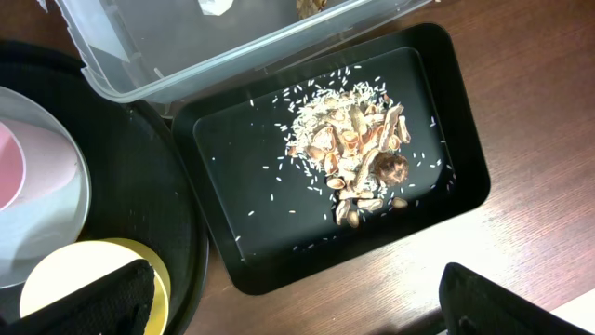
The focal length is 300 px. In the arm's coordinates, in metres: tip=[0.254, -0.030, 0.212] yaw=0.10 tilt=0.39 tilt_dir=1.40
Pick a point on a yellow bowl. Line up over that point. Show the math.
Yellow bowl: pixel (81, 261)
Spot straight below the gripper: (272, 189)
Gap right in the picture ≈ -0.165 m
Gap up in the picture ≈ -0.057 m
Picture right, in the arm's axes = (cos(yaw), sin(yaw)) = (cos(0.10), sin(0.10)) = (0.995, 0.100)
Picture up, in the arm's axes = (-sin(yaw), cos(yaw)) = (-0.100, 0.995)
Move = gap right × picture right + gap up × picture up = -0.165 × (0.995, 0.100) + (-0.057) × (-0.100, 0.995) = (-0.158, -0.073) m
New position = tip + move = (0.254, -0.030) + (-0.158, -0.073) = (0.096, -0.103) m
Distance to move = √((-0.158)² + (-0.073)²) = 0.174 m
Lined up already (within 0.02 m)? 0.174 ≥ 0.02, so no
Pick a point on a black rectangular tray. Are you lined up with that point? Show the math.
Black rectangular tray: pixel (290, 245)
Spot straight below the gripper: (272, 189)
Gap right in the picture ≈ 0.018 m
Gap up in the picture ≈ -0.060 m
Picture right, in the arm's axes = (cos(yaw), sin(yaw)) = (cos(0.10), sin(0.10)) = (0.995, 0.100)
Picture up, in the arm's axes = (-sin(yaw), cos(yaw)) = (-0.100, 0.995)
Move = gap right × picture right + gap up × picture up = 0.018 × (0.995, 0.100) + (-0.060) × (-0.100, 0.995) = (0.024, -0.058) m
New position = tip + move = (0.254, -0.030) + (0.024, -0.058) = (0.278, -0.088) m
Distance to move = √(0.024² + (-0.058)²) = 0.063 m
Lined up (within 0.02 m)? 0.063 ≥ 0.02, so no
